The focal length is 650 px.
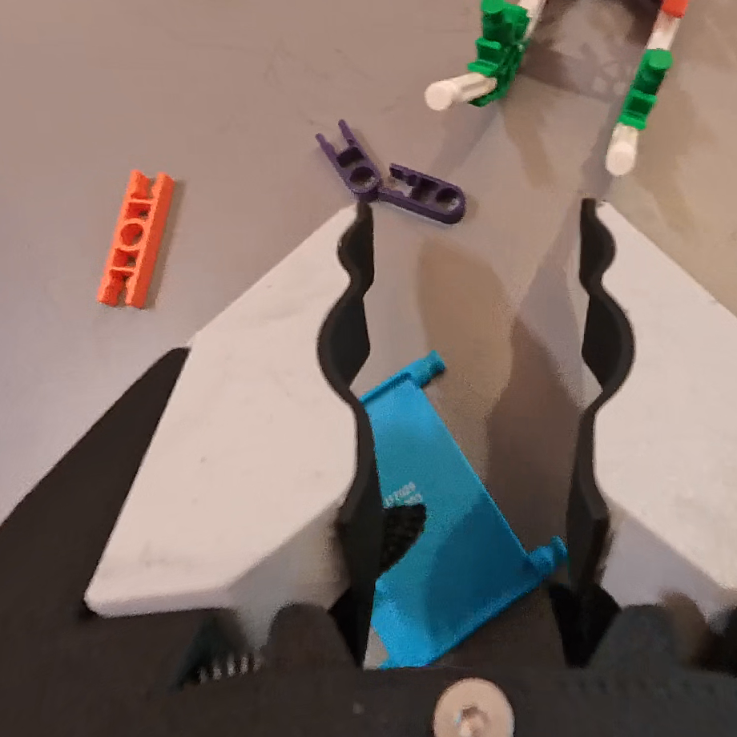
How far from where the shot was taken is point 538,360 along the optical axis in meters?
0.162

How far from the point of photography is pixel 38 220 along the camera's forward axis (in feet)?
0.643

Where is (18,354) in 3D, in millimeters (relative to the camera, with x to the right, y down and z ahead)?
(-89, -6, 191)

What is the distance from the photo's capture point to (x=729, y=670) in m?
0.062

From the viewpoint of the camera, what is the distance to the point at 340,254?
4.49 inches

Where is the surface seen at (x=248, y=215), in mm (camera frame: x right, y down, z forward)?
(-32, -45, 184)

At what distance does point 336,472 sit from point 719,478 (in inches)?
1.72

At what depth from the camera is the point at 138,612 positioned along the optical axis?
0.069 m

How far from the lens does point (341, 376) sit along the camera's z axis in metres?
0.100

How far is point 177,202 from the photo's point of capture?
189 mm

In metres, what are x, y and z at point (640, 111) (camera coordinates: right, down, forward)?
(0.068, -0.064, 0.144)

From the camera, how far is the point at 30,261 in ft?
0.638

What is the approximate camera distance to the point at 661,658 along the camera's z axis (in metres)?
0.057
